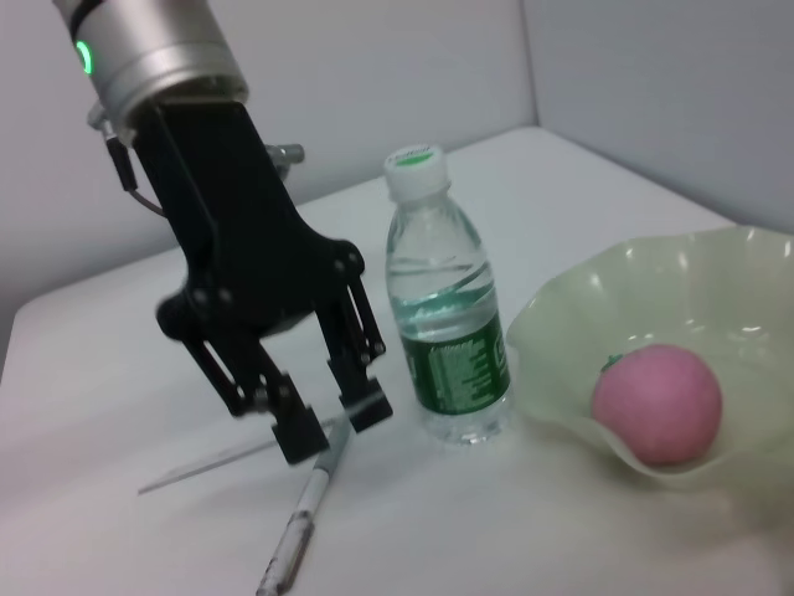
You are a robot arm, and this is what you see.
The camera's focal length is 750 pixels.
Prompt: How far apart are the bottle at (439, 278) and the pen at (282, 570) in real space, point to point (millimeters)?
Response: Straight line: 174 millimeters.

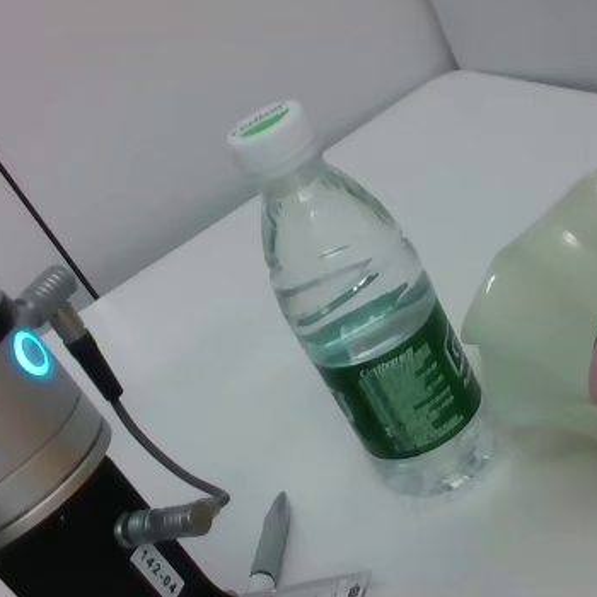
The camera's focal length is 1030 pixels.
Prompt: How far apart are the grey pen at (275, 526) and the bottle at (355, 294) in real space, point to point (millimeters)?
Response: Straight line: 131 millimeters.

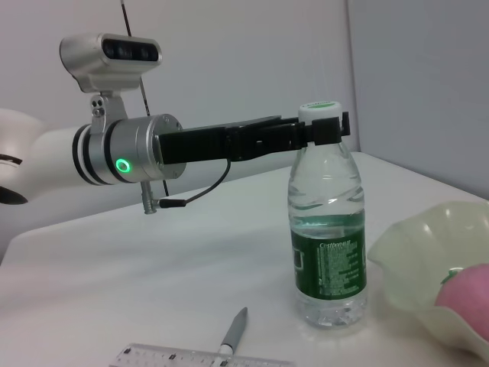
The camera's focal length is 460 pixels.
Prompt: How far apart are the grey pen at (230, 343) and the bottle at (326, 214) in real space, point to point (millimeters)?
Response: Straight line: 132 millimeters.

